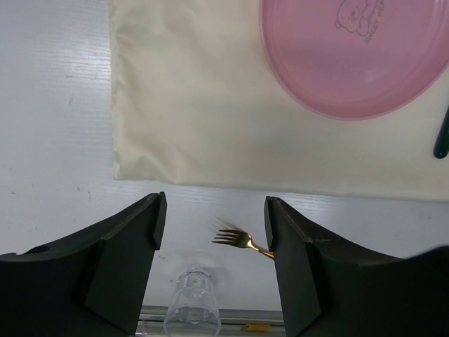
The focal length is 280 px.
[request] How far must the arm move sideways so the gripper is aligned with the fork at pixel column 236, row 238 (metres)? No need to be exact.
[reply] About 0.02 m right.
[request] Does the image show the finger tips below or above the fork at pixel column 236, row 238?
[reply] The finger tips appear above the fork at pixel column 236, row 238 in the image.
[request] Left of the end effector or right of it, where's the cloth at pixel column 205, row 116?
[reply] Should be left.
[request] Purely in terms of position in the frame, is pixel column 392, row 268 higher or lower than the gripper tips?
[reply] Pixel column 392, row 268 is lower in the frame.
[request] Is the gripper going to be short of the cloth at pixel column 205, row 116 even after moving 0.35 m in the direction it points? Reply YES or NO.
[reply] NO
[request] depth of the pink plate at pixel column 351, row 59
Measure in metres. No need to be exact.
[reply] It's 0.28 m away.
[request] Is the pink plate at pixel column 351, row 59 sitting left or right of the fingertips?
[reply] Confirmed: right.
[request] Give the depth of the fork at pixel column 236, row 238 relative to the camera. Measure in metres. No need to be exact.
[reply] I'd estimate 0.35 m.
